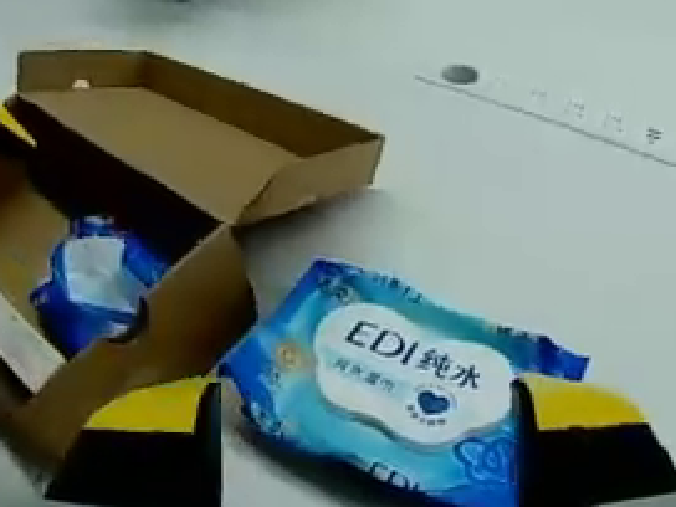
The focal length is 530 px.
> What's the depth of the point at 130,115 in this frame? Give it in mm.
411 millimetres
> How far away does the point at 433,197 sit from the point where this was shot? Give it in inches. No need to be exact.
16 inches
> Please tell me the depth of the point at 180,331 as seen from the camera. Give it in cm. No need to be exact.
27 centimetres
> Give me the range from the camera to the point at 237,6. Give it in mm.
688 millimetres
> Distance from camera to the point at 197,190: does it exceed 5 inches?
yes
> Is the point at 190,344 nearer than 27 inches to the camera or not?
yes
